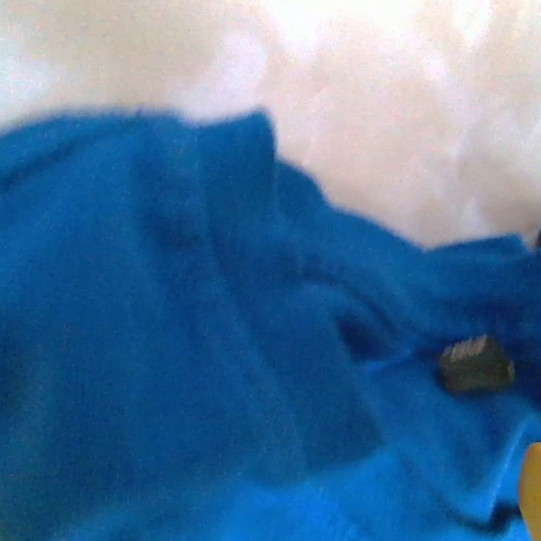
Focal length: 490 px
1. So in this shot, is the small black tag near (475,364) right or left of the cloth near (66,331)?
right
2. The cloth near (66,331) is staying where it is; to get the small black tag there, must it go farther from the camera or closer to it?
closer
